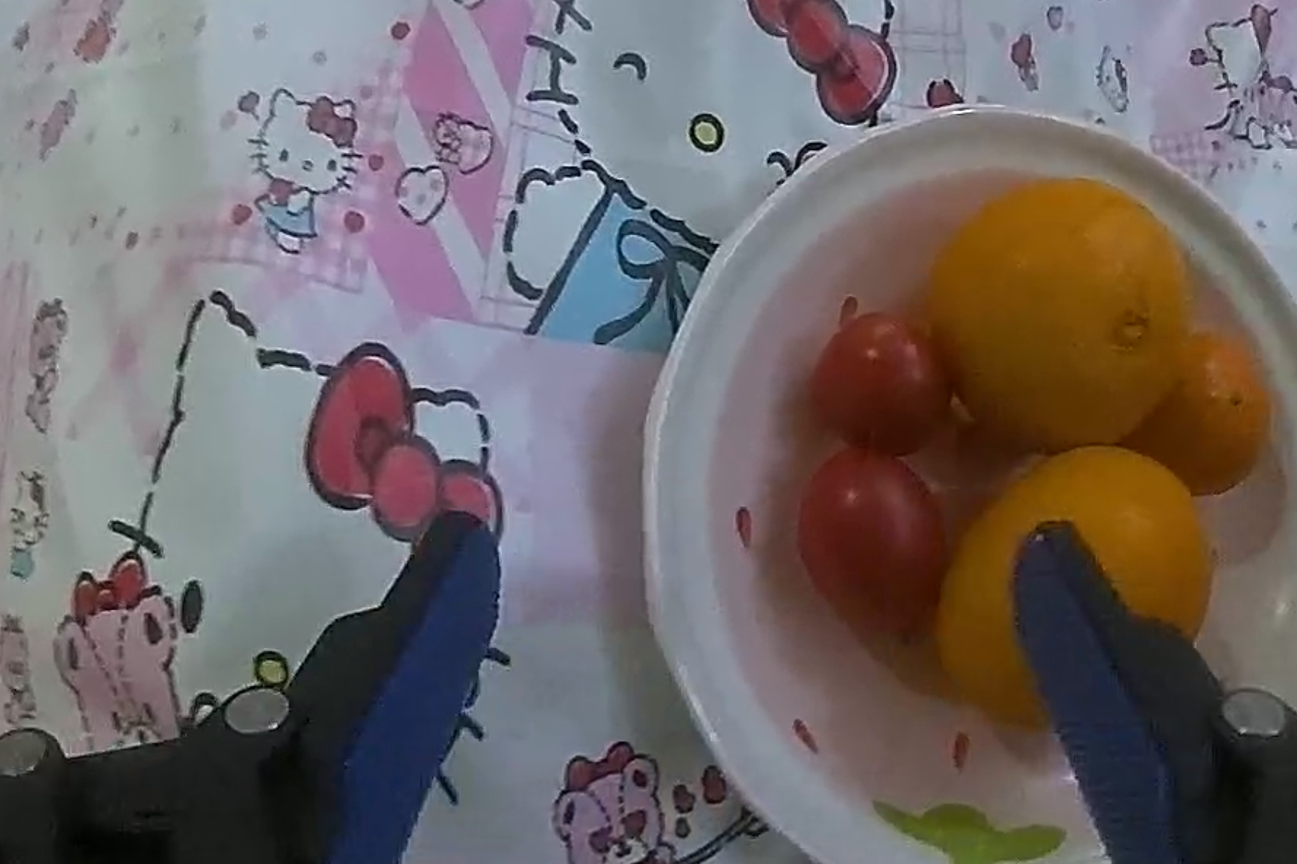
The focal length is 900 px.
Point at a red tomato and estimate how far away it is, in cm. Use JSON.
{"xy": [880, 387], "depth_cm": 18.9}
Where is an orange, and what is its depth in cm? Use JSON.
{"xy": [1058, 315], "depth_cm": 17.8}
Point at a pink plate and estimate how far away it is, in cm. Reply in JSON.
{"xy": [946, 816], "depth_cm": 17.6}
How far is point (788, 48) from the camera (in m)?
0.228
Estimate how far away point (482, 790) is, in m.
0.151
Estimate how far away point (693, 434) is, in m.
0.181
